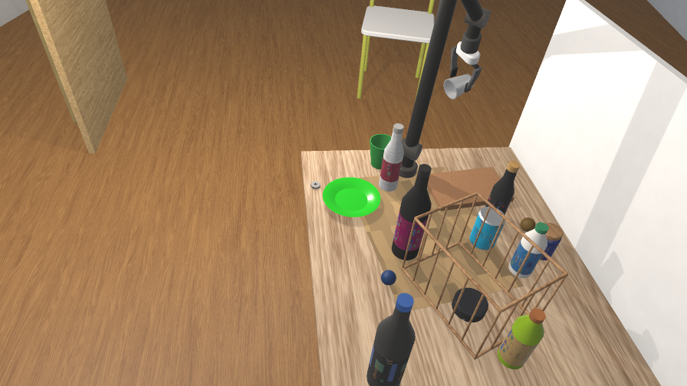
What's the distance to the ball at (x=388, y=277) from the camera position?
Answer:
approx. 1.18 meters
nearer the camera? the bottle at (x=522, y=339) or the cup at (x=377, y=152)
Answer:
the bottle
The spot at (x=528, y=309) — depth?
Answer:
approx. 1.18 meters
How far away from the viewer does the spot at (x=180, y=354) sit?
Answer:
approx. 1.66 meters
